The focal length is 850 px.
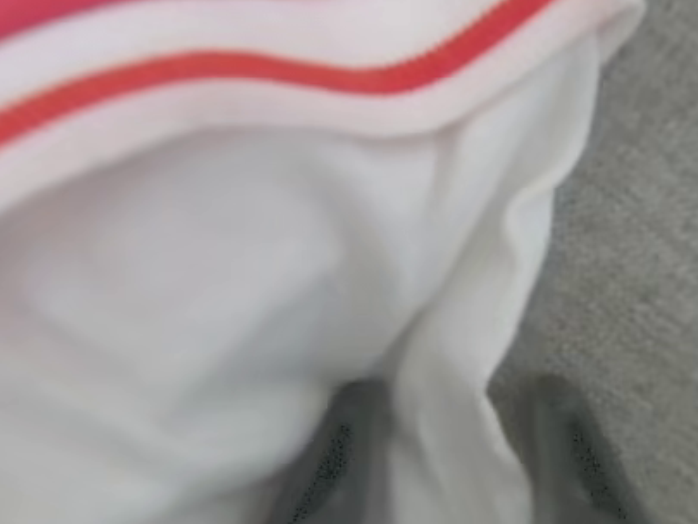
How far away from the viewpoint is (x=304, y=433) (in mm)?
89

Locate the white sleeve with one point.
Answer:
(112, 326)

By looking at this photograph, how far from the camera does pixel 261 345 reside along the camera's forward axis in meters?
0.086

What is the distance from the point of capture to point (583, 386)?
0.327 ft

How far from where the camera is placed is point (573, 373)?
0.327 ft

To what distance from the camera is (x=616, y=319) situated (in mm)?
100

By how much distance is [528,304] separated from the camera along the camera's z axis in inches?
3.89
